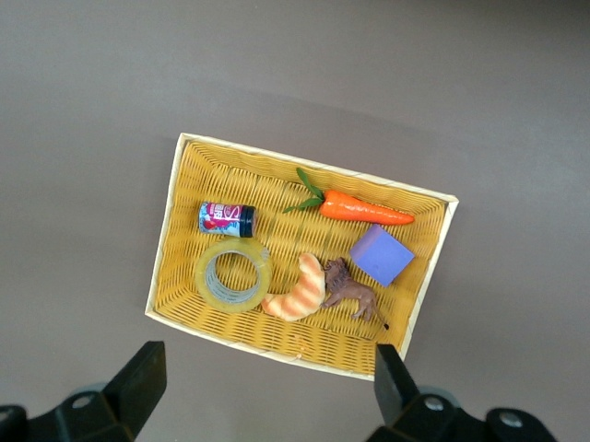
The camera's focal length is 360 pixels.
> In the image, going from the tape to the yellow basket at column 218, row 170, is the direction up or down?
up
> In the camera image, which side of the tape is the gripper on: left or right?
right
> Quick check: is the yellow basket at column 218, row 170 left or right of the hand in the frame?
left
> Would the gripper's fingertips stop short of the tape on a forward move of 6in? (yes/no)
Yes.
